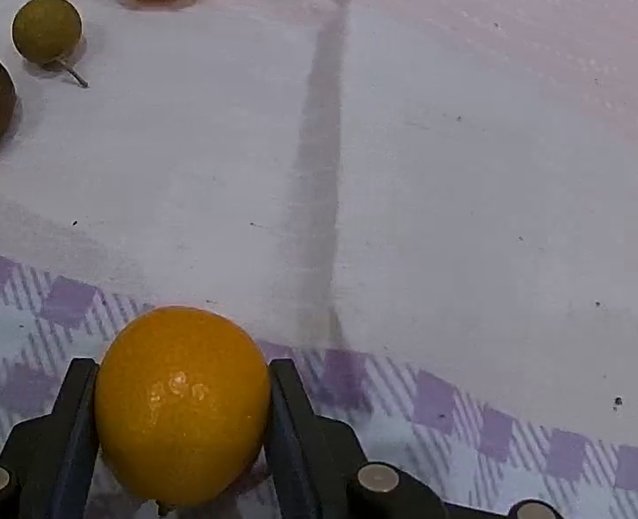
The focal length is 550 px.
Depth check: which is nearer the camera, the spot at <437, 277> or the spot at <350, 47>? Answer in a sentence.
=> The spot at <437, 277> is nearer.
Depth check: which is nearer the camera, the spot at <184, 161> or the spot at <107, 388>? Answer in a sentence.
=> The spot at <107, 388> is nearer.
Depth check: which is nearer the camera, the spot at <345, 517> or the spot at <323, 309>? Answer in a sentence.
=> The spot at <345, 517> is nearer.
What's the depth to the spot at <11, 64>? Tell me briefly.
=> 16.7 cm, roughly.
